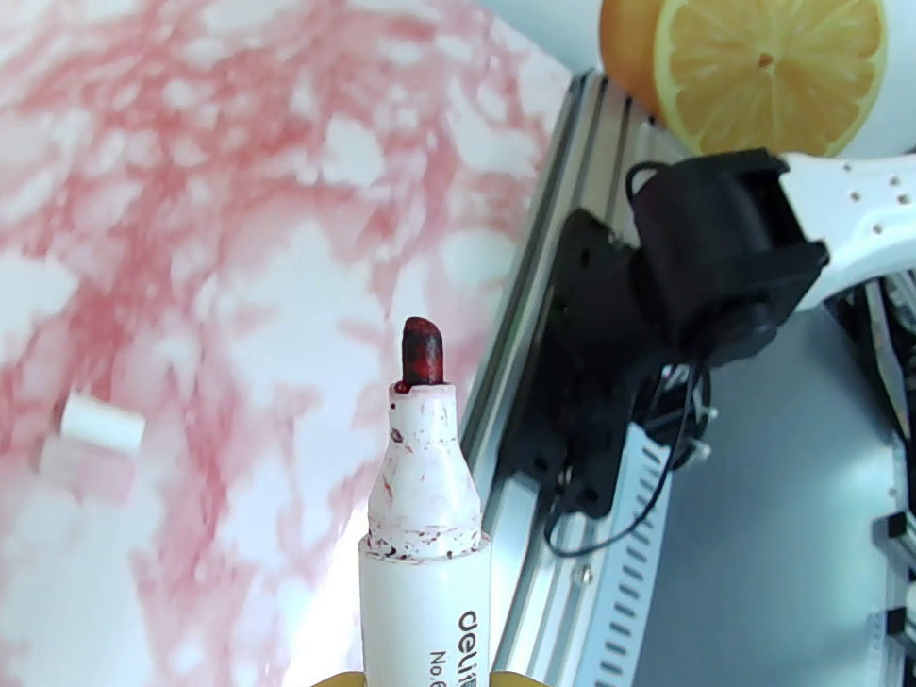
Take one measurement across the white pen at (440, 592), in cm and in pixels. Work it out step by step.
Actual span: about 1.5 cm
Opposite edges: (360, 592), (490, 592)
Span in the image = 490 - 360 = 130 px
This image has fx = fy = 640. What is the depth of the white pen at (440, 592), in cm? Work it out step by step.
Distance from the camera = focal length * actual span / span in the image = 640 * 1.5 / 130 = 7.4 cm
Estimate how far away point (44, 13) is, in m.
0.26
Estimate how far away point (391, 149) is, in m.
0.34
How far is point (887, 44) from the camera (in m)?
0.37
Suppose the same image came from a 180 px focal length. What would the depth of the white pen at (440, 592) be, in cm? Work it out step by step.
Distance from the camera = focal length * actual span / span in the image = 180 * 1.5 / 130 = 2.1 cm
